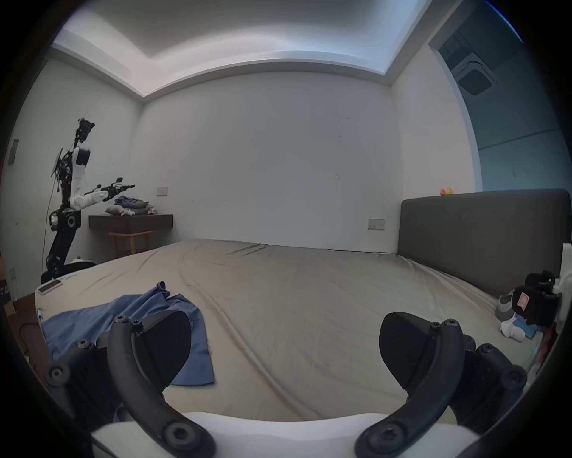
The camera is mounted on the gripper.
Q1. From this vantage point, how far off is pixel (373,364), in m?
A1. 0.256 m.

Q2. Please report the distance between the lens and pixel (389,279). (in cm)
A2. 75.0 cm.

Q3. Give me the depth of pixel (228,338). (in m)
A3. 0.335 m.

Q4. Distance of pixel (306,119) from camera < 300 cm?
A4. Yes.

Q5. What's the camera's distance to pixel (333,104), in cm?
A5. 131.8 cm.

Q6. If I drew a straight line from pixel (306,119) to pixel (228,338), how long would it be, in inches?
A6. 65.6 in.

